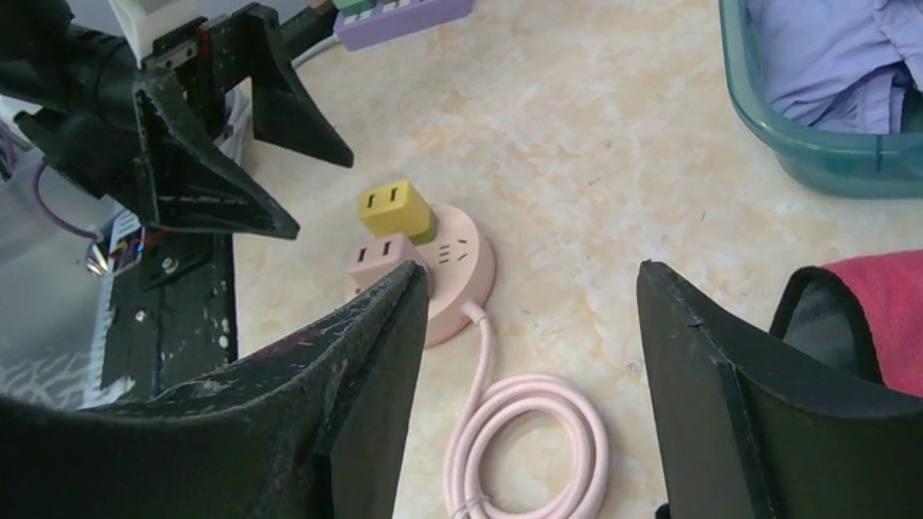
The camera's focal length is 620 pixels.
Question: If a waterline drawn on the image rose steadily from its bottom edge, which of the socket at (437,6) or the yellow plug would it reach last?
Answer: The socket.

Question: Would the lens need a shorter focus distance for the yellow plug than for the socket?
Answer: Yes.

